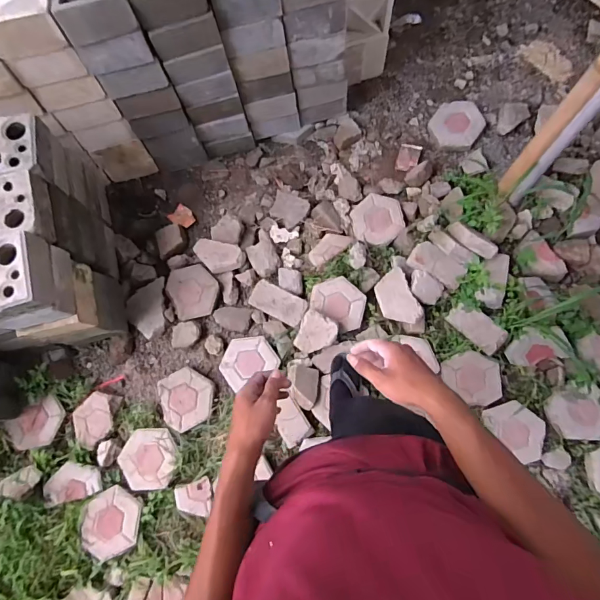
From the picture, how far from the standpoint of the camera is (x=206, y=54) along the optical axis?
4.259ft

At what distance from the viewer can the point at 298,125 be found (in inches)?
66.71

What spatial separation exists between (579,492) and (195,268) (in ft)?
5.13

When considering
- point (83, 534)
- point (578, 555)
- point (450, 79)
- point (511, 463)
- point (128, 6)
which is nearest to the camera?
point (578, 555)

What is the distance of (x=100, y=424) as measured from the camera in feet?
4.72

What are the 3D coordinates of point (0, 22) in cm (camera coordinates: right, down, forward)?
(-79.2, -73.4, 106.8)

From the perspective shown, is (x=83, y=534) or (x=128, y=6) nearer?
(x=128, y=6)

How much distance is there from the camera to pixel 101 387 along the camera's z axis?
1504 millimetres

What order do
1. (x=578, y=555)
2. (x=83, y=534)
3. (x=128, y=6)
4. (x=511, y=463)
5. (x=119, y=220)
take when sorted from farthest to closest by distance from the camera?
(x=119, y=220), (x=83, y=534), (x=128, y=6), (x=511, y=463), (x=578, y=555)

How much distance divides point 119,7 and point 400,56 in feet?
4.11

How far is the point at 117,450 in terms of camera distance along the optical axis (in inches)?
55.62

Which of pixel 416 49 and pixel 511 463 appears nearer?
pixel 511 463

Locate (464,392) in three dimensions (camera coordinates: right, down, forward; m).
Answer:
(0.589, 0.331, 1.446)

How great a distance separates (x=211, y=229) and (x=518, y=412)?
1.31 metres

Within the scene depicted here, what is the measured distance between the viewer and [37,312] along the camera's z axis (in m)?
1.14

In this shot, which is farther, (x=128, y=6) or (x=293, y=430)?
(x=293, y=430)

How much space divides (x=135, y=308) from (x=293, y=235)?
2.208 feet

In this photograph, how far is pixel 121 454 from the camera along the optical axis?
1402 mm

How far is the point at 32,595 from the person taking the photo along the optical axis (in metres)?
1.24

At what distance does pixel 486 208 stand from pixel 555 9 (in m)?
1.17

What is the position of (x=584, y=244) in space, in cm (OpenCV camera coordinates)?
(110.3, -21.5, 156.4)

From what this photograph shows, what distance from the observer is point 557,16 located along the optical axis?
1.83 meters

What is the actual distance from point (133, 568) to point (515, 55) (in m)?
2.54
